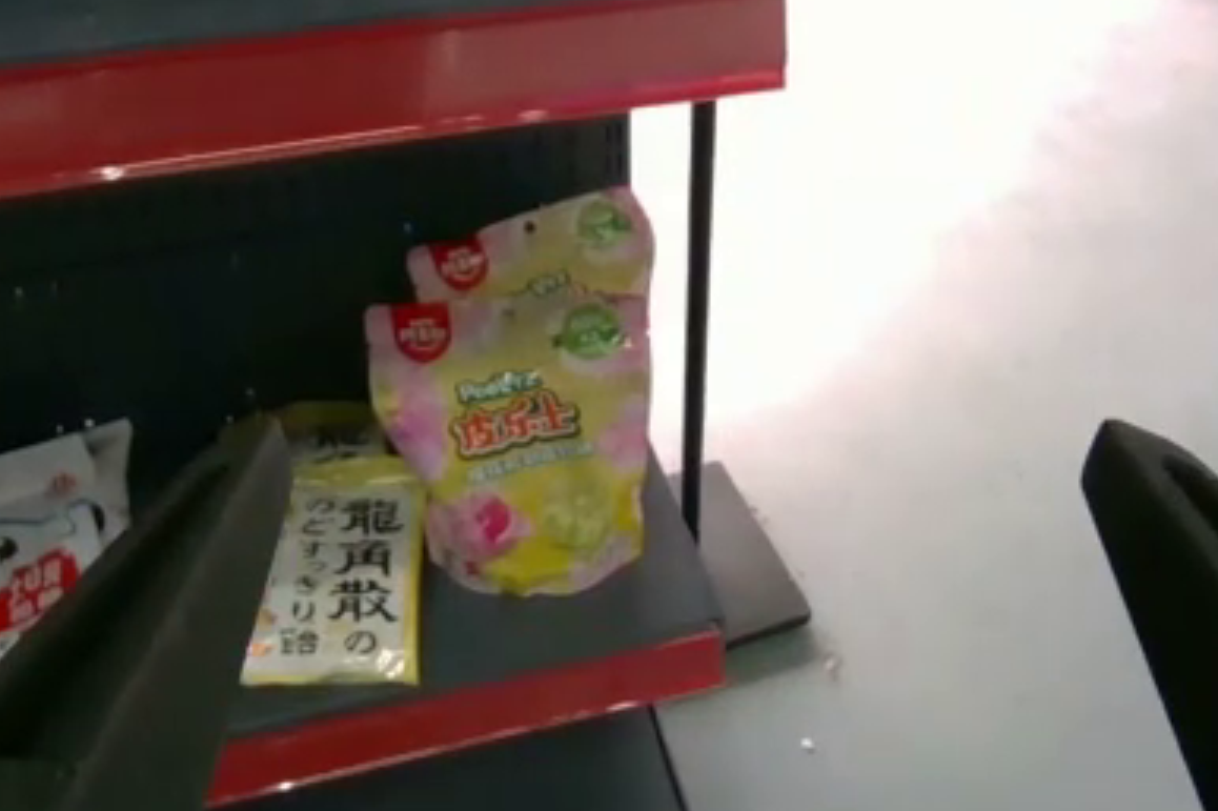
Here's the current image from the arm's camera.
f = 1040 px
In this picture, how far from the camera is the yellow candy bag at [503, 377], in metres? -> 0.640 metres
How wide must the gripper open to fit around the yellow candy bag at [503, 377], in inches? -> 6.2 inches
